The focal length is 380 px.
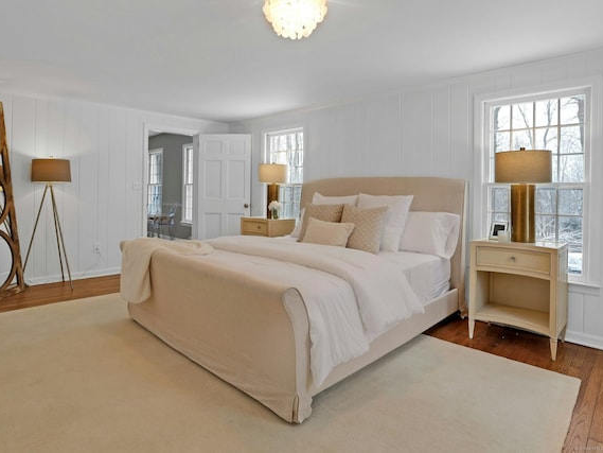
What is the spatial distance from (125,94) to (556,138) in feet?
14.9

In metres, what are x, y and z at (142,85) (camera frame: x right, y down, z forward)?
(-1.74, -1.54, 4.14)

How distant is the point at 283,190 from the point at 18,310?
136 inches

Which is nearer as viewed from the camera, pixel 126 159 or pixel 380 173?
pixel 380 173

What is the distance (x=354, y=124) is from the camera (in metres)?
4.60

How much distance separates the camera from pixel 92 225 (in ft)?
16.7

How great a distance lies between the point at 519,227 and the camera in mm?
3032

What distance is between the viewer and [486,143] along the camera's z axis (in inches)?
143

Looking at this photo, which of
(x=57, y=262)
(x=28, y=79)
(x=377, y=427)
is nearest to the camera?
(x=377, y=427)

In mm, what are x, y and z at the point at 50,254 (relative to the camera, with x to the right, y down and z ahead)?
(-3176, 348, 4758)

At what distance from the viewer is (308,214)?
151 inches

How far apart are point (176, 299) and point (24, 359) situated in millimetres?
1069

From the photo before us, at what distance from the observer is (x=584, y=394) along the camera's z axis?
2.26 m

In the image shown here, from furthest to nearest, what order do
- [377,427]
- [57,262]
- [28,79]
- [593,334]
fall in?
[57,262] → [28,79] → [593,334] → [377,427]

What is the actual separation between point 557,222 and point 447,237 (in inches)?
34.7

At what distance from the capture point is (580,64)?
10.1ft

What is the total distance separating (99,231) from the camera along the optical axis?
517cm

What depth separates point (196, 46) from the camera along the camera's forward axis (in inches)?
120

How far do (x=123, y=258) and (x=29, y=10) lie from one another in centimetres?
188

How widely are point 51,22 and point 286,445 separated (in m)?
3.07

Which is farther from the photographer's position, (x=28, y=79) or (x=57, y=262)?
(x=57, y=262)

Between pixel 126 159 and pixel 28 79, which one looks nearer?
pixel 28 79

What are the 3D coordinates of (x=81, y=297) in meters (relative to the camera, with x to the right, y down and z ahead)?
(-2.41, 0.77, 4.11)
